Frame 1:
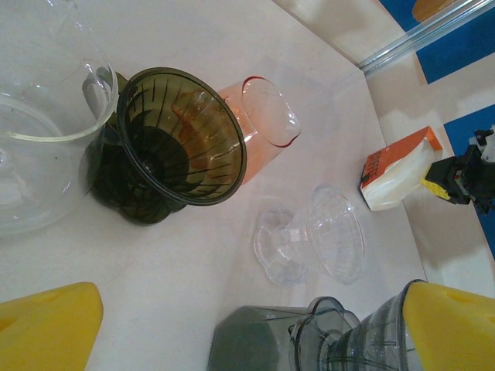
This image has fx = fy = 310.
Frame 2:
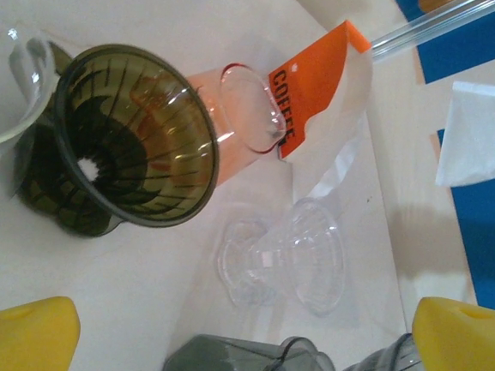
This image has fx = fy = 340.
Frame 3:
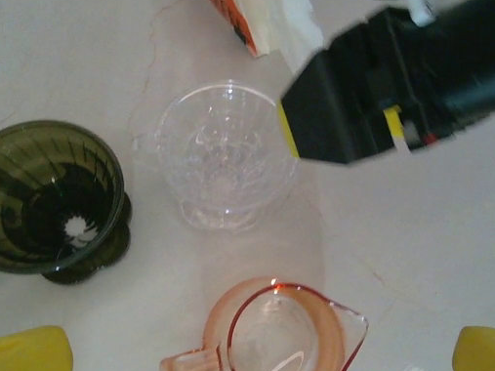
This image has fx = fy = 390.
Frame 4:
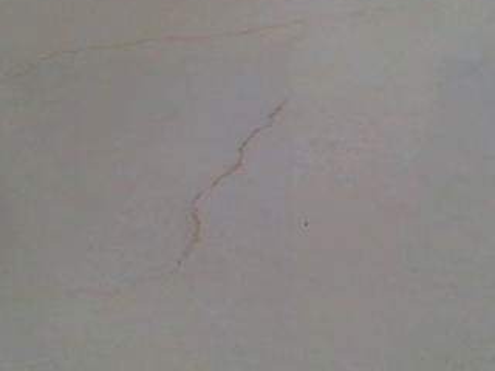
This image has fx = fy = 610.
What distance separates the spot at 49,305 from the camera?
Somewhere near 20.0 centimeters.

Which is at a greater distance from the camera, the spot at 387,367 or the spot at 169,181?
The more distant is the spot at 169,181.

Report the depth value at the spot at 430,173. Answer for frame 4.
23.1 centimeters or so.

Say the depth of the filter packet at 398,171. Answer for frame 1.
Estimated at 55.0 centimeters.

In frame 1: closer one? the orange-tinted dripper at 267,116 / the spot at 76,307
Pretty sure it's the spot at 76,307.

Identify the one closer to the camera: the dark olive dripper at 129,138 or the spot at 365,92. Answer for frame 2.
The closer one is the dark olive dripper at 129,138.

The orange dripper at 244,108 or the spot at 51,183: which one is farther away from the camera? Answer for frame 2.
The orange dripper at 244,108 is more distant.

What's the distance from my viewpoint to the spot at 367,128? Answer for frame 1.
Approximately 70.7 centimeters.

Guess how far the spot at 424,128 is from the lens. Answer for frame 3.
Somewhere near 17.5 centimeters.

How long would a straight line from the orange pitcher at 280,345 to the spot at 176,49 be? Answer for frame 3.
Roughly 30.5 centimeters in a straight line.

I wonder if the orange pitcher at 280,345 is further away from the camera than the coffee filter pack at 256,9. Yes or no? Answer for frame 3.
No

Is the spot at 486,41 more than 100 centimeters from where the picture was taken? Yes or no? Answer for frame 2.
No

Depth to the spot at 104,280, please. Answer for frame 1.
Roughly 22.3 centimeters from the viewpoint.

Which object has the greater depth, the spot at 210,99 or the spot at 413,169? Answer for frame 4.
The spot at 210,99 sits farther back.

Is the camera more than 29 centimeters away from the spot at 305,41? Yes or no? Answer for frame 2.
Yes

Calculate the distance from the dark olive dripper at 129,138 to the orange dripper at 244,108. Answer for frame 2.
~8.9 centimeters

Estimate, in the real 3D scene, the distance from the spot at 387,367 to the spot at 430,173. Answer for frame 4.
Looks like 8.4 centimeters.

